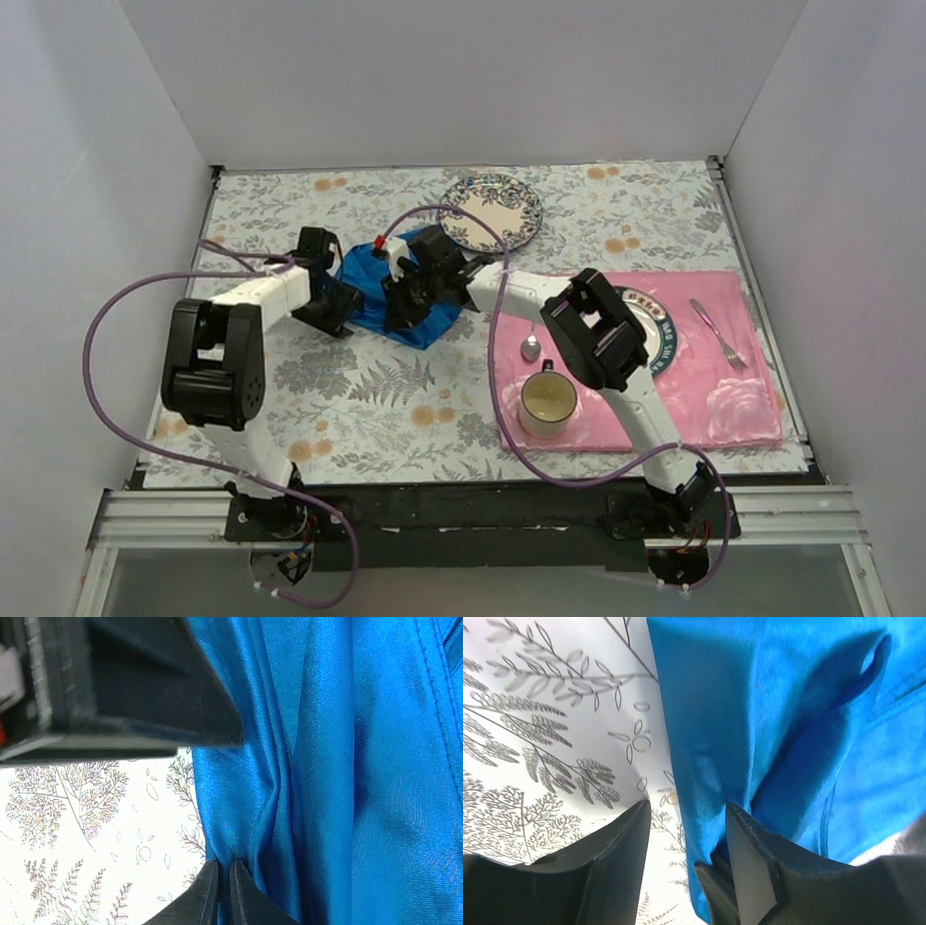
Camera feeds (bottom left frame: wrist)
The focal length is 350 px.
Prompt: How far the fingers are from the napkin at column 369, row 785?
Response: 6.7cm

